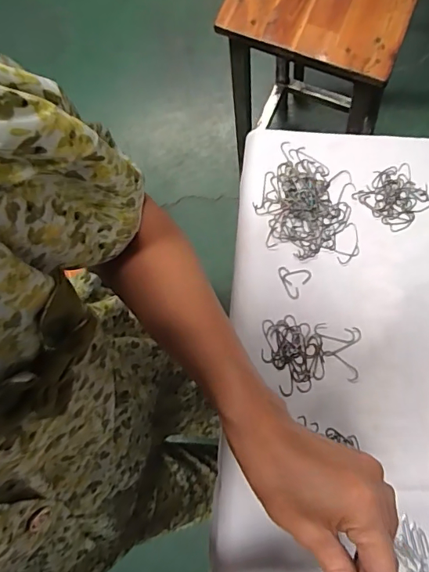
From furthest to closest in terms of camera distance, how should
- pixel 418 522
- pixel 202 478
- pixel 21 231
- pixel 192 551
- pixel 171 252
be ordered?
pixel 192 551, pixel 202 478, pixel 418 522, pixel 171 252, pixel 21 231

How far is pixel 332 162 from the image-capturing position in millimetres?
518

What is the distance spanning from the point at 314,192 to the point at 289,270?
3.80 inches

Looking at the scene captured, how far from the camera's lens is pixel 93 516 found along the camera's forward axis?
1.560 ft

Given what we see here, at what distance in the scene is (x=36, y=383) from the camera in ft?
0.87

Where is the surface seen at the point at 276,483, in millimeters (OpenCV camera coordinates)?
(38, 115, 264)

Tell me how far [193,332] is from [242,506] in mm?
248

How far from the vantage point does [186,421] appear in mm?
685

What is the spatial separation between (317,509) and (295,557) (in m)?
0.24

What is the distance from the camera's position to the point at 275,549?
448 millimetres

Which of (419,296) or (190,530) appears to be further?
(190,530)

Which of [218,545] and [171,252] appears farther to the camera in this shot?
[218,545]

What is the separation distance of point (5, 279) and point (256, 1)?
76.5 cm

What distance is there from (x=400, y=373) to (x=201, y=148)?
1.13 meters

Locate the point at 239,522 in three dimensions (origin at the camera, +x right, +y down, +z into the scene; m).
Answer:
(0.030, 0.241, 0.469)

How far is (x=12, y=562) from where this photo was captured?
350mm

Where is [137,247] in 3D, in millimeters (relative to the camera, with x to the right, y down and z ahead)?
(-52, -28, 352)

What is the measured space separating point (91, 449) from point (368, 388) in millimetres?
270

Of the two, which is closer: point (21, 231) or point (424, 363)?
point (21, 231)

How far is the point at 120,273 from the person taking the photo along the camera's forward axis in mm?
361

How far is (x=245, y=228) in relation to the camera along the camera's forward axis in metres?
0.52

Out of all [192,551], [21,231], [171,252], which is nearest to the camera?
[21,231]

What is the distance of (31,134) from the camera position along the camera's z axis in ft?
0.62
